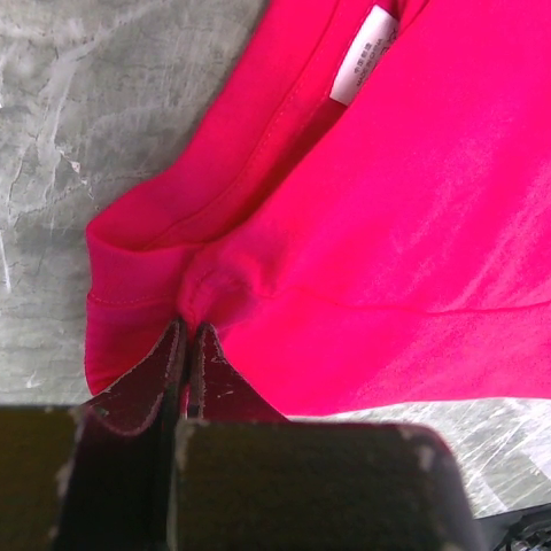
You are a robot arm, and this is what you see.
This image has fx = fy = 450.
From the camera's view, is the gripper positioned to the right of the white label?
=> no
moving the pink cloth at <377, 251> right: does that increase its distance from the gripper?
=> yes
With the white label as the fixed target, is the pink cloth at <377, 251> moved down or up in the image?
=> up
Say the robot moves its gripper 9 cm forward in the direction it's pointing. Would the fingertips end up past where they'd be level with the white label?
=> yes
